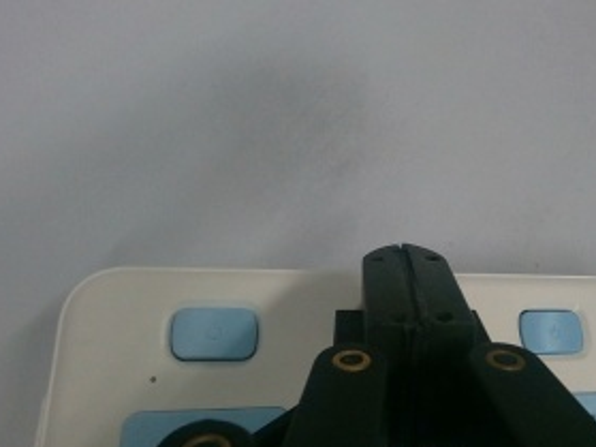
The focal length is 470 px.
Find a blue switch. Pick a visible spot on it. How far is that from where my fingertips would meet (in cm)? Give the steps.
Where the fingertips would meet: pixel (396, 287), depth ≈ 11.4 cm
Blue switch: pixel (214, 332), depth ≈ 10.5 cm
Ahead = object depth - fingertip depth = 10.5 - 11.4 = -0.9 cm
Right of the fingertips ≈ -4.2 cm
Down from the fingertips ≈ 1.0 cm
Total distance = sqrt(ahead^2 + right^2 + down^2) = sqrt((-0.9)^2 + (-4.2)^2 + 1.0^2) = 4.4 cm
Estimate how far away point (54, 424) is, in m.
0.095
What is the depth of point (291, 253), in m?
0.145
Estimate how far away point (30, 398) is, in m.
0.119
